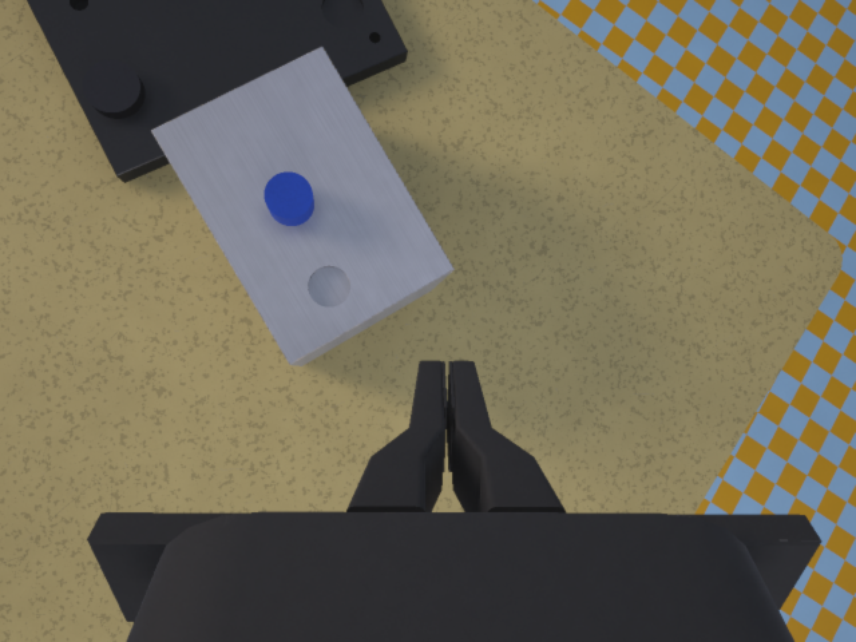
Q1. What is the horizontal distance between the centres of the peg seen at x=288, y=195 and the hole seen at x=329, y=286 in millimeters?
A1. about 37 mm

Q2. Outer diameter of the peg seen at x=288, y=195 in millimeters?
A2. about 19 mm

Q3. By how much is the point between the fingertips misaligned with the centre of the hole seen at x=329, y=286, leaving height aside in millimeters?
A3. about 49 mm

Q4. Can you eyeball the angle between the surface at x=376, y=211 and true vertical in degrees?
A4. about 90°

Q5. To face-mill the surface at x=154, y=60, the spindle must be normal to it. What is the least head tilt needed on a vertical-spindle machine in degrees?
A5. about 0°

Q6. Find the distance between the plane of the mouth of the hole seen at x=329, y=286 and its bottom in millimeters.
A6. about 4 mm

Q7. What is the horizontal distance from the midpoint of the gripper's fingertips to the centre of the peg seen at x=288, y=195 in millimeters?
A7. about 86 mm

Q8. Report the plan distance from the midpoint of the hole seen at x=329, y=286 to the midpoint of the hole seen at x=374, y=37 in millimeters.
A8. about 141 mm

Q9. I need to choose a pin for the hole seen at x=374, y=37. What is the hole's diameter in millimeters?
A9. about 6 mm

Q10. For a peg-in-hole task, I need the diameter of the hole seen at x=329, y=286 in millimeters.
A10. about 17 mm

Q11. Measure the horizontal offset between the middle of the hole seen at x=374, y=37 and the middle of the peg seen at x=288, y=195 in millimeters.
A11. about 112 mm

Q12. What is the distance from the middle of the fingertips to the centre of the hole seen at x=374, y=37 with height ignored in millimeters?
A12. about 179 mm

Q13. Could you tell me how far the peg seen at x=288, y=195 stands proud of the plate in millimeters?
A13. about 13 mm

